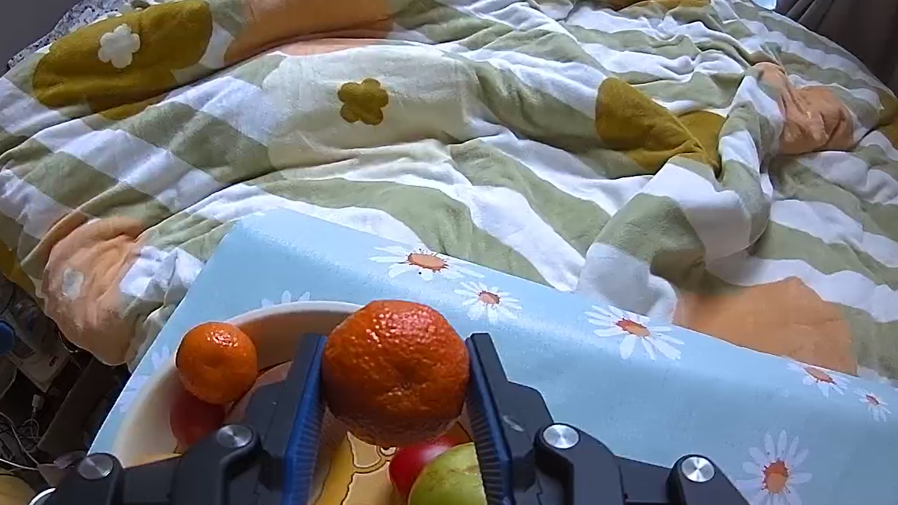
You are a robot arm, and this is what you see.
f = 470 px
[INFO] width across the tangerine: 1.3 in
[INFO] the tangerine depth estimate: 3.9 in
